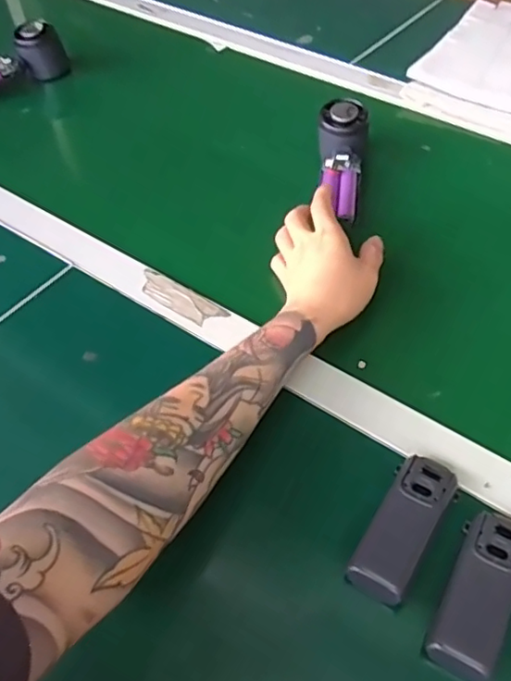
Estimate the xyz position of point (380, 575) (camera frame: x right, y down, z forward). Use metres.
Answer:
(0.082, 0.152, 0.379)

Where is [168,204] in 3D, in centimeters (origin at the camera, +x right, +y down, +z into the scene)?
(-22.1, -35.2, 162.6)

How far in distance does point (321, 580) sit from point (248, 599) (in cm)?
6.1

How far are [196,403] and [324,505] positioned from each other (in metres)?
0.158

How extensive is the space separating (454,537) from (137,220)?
1.382 metres

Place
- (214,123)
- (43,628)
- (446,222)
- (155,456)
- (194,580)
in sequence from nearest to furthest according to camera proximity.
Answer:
1. (43,628)
2. (155,456)
3. (194,580)
4. (446,222)
5. (214,123)

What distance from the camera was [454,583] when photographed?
372 mm

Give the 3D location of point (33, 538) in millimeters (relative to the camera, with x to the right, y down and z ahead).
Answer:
(-111, 101, 317)

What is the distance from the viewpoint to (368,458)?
1.618 feet

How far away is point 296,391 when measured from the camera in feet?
1.547

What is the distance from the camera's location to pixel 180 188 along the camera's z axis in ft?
5.272

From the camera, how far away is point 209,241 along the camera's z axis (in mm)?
1678

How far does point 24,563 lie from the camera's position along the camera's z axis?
0.304m

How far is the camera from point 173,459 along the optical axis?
1.232ft

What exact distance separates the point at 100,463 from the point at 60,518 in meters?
0.039

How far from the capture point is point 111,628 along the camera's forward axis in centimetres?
44.9

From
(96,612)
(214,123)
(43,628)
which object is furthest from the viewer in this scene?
(214,123)

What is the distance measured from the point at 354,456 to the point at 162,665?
0.707 ft

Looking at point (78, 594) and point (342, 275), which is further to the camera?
point (342, 275)

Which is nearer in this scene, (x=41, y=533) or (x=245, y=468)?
(x=41, y=533)

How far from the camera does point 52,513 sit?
33.1cm

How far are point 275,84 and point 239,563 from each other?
127.2 centimetres

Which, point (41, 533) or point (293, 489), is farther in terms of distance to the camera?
point (293, 489)
